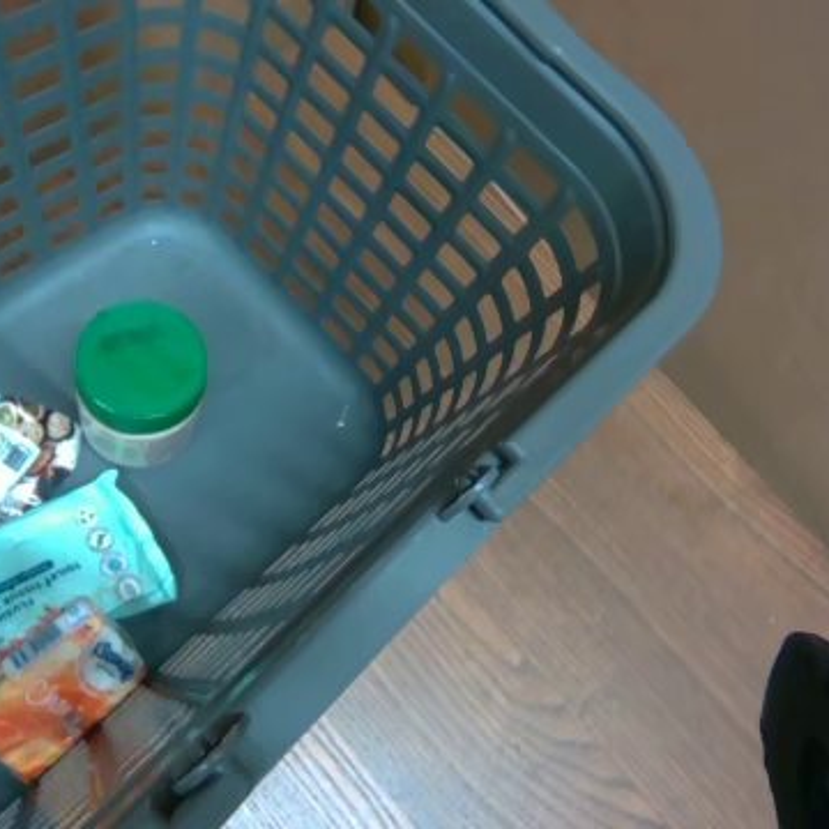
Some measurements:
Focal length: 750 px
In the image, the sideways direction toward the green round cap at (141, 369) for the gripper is left.
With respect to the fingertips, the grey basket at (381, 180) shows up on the right side of the frame.
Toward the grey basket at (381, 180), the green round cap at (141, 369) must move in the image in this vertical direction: up.
